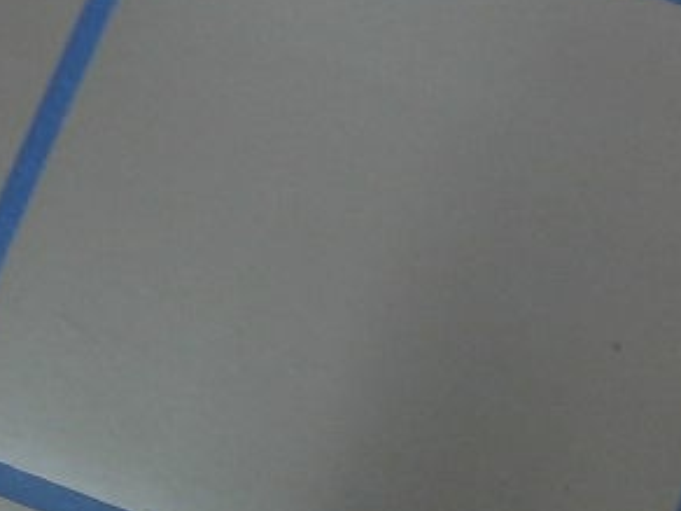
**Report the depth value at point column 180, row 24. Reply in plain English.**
The distance from the camera to point column 180, row 24 is 15.3 inches.

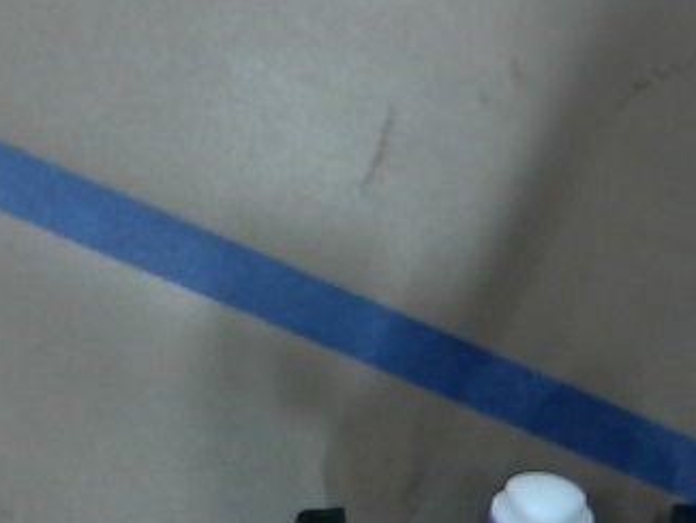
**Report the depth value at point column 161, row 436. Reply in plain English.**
The distance from the camera to point column 161, row 436 is 6.3 inches.

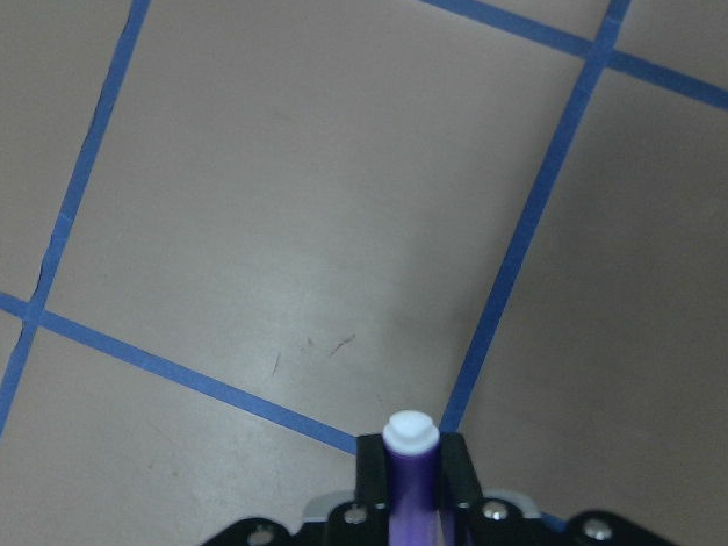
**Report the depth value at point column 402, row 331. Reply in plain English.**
The distance from the camera to point column 402, row 331 is 11.5 inches.

